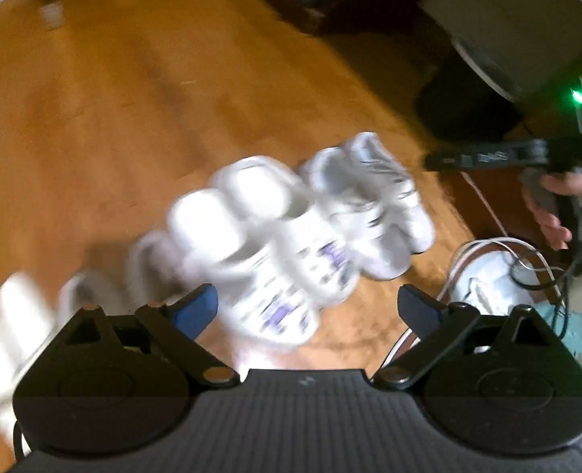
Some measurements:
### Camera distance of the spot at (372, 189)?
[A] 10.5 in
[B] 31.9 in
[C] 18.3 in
C

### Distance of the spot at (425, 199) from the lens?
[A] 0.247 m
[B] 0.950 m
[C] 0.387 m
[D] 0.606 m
D

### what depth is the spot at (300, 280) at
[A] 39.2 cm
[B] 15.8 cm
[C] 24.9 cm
A

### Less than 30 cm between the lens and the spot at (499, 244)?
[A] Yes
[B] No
B

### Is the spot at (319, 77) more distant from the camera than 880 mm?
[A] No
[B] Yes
A

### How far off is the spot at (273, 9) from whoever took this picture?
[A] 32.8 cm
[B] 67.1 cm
B

